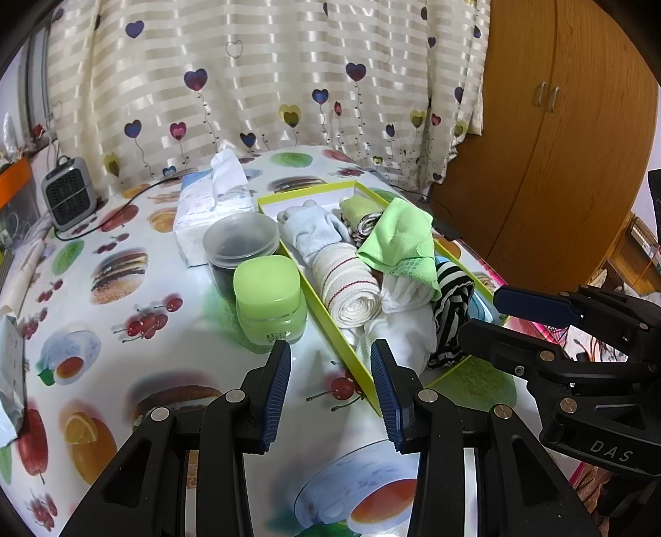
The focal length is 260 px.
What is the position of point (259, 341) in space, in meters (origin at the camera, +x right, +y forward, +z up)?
(-0.054, 0.185, -0.055)

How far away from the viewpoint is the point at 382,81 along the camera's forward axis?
0.65 metres

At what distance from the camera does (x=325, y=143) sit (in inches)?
27.47

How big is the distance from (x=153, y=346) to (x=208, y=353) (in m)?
0.06

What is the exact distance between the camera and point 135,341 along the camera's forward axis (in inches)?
7.28

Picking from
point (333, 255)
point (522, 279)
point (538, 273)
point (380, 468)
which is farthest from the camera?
point (522, 279)

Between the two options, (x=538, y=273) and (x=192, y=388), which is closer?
(x=192, y=388)

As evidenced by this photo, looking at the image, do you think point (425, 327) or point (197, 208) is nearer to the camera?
point (425, 327)

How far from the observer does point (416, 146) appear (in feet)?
2.92

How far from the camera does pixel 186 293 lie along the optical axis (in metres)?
0.23

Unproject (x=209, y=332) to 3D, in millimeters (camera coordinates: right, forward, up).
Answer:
(-108, 206, -55)

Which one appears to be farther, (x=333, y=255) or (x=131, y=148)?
(x=131, y=148)

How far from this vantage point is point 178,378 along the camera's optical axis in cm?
16.9

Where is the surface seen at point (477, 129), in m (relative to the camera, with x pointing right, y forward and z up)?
(0.557, 0.757, 0.534)

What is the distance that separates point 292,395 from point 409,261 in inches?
5.01

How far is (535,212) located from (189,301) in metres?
0.99

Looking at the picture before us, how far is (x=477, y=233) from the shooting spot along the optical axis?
3.083ft

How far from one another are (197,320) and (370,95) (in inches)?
31.40

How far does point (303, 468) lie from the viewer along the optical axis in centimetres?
13.3

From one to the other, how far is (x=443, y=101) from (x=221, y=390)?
100.7cm

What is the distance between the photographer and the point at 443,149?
2.754ft

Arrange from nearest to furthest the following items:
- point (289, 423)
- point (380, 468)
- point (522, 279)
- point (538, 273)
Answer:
point (380, 468) < point (289, 423) < point (538, 273) < point (522, 279)

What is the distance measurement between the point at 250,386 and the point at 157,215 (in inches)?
14.94
